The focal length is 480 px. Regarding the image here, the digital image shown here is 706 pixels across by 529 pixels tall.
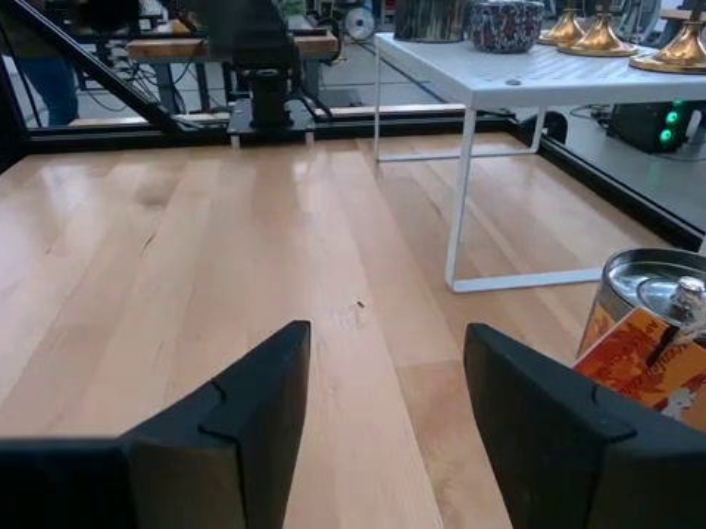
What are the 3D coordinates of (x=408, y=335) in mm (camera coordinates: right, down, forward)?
(38, 49, 327)

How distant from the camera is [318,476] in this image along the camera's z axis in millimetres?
235

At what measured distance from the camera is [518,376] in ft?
0.260

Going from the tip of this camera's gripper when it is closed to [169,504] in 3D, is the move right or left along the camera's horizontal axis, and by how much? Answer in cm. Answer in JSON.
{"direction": "left", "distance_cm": 2.5}

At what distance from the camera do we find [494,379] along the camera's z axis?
0.089m

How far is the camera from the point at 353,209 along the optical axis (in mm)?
503

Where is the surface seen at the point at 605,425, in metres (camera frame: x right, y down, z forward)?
(0.033, 0.021, 0.062)

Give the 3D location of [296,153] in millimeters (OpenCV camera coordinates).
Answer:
(-78, -153, 657)

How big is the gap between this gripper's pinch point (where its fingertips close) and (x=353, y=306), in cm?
24.8

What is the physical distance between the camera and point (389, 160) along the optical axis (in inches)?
24.70

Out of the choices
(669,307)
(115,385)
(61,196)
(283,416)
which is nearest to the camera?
(283,416)

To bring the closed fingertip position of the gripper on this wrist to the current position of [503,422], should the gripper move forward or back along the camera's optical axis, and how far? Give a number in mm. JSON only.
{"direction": "back", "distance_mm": 23}

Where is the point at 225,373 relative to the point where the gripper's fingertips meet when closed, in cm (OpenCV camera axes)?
(-3.0, 0.0, -3.1)

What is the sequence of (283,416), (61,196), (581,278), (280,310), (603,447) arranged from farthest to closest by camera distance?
1. (61,196)
2. (581,278)
3. (280,310)
4. (283,416)
5. (603,447)

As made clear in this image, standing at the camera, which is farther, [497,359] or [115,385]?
[115,385]

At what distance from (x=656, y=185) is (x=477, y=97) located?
3035 millimetres

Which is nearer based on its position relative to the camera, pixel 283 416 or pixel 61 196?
pixel 283 416

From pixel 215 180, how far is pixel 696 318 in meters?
0.500

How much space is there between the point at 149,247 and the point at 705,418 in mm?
416

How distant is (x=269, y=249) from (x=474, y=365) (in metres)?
0.347

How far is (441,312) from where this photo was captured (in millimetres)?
350

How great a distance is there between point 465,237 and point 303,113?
0.382 meters

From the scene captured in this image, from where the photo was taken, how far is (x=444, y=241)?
44.2cm

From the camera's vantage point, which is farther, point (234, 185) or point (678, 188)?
point (678, 188)

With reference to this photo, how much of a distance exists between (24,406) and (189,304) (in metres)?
0.120

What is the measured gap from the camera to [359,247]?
432 mm

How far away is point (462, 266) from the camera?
40.4 cm
